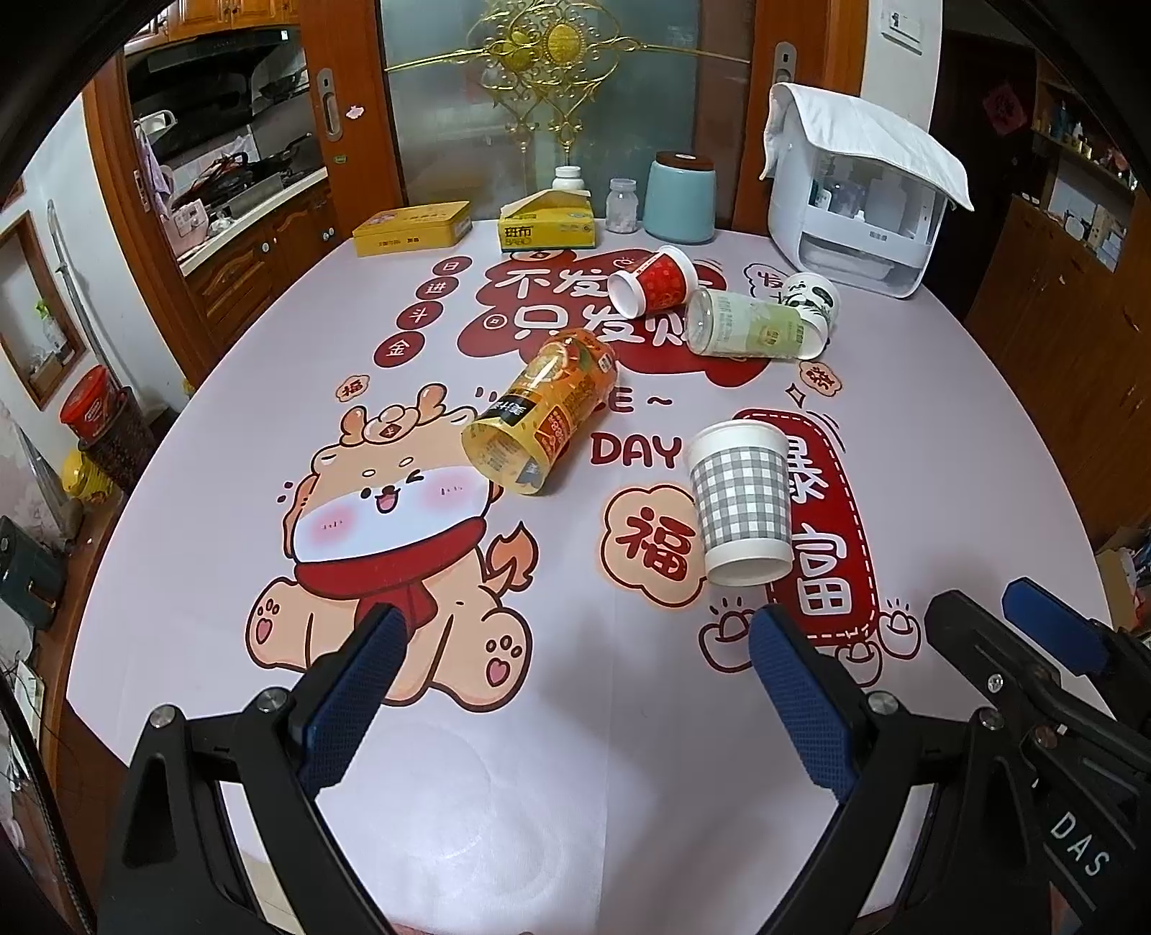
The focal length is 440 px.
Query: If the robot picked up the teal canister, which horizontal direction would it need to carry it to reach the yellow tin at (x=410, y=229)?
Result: left
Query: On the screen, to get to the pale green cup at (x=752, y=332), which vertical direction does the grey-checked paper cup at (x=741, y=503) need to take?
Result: up
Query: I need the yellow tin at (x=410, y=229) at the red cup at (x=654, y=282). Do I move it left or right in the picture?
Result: right
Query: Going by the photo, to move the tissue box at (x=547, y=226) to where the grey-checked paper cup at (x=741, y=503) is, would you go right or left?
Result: right
